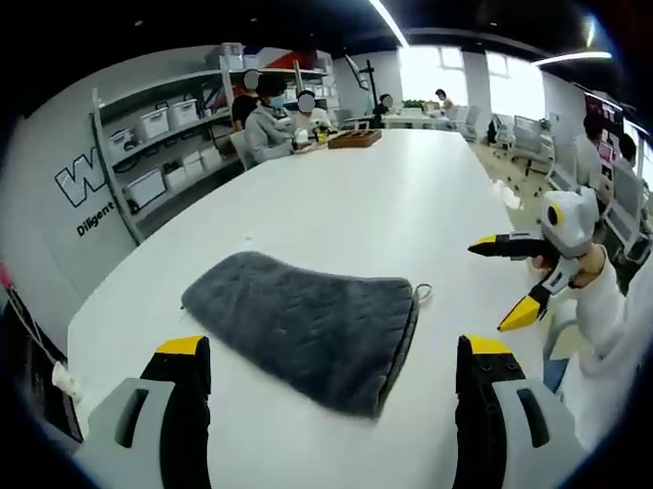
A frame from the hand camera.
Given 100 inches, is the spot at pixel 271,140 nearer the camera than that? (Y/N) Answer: Y
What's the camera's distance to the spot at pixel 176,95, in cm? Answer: about 165.4 centimeters
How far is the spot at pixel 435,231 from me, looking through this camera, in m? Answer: about 0.398 meters
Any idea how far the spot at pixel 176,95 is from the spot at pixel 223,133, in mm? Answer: about 962 millimeters
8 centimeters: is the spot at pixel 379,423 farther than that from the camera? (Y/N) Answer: Y
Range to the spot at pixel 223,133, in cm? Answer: about 245.4 centimeters
